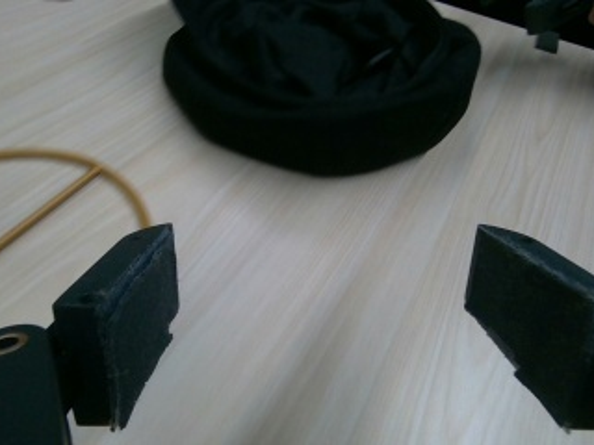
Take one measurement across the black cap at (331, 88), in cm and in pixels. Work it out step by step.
Physical size: about 20.0 cm
Edge pixels: (167, 88), (472, 88)
Apparent size = 472 - 167 = 305 px
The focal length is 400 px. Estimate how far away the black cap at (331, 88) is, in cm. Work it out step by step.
Distance = focal length * physical size / apparent size = 400 * 20.0 / 305 = 26.2 cm
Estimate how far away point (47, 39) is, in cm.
33.3
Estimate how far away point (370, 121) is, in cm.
22.6
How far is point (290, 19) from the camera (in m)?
0.317
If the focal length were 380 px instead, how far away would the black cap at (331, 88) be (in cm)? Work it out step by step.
Distance = focal length * physical size / apparent size = 380 * 20.0 / 305 = 24.9 cm
